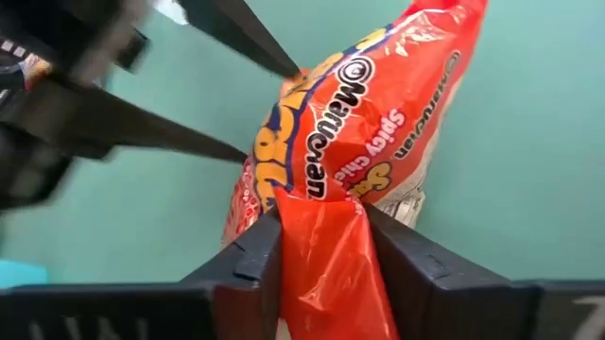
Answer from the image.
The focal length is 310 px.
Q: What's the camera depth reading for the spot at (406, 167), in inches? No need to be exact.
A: about 4 inches
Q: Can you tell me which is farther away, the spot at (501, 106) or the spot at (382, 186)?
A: the spot at (501, 106)
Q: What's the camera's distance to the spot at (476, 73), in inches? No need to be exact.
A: about 5 inches
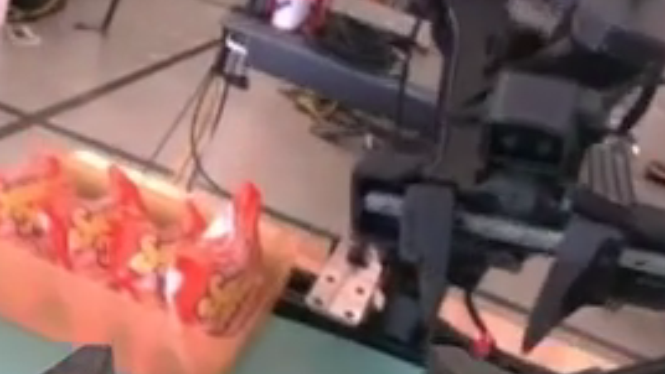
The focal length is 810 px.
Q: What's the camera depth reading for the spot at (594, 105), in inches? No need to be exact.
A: about 18 inches
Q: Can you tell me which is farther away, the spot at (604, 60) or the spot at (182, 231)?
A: the spot at (182, 231)
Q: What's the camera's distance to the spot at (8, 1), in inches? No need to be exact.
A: about 159 inches
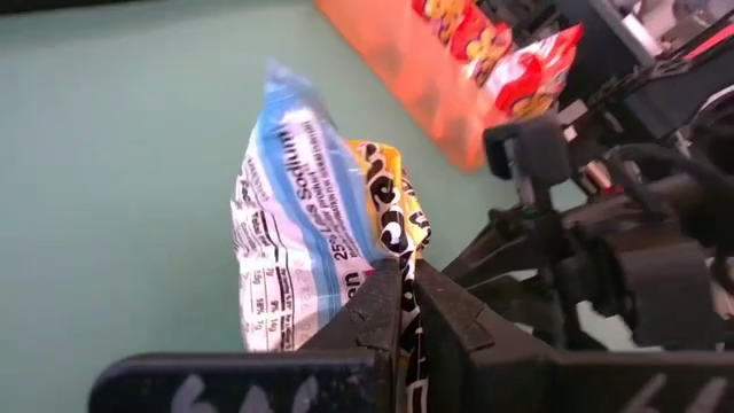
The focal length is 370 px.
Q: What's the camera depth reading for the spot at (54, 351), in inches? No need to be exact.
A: about 5 inches
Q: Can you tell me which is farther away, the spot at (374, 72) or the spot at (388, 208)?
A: the spot at (374, 72)
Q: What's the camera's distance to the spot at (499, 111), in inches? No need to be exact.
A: about 13 inches
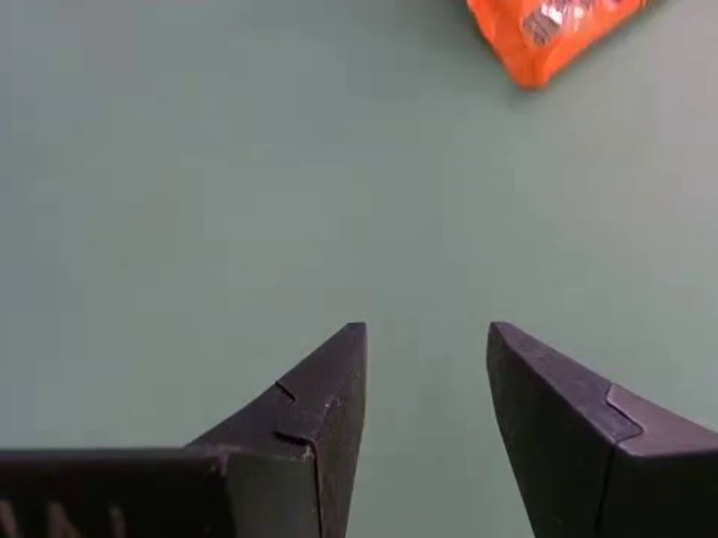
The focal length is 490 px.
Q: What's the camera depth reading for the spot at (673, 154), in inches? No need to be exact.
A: about 7 inches
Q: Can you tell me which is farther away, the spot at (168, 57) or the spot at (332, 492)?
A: the spot at (168, 57)
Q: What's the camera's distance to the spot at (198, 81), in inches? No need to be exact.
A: about 9 inches
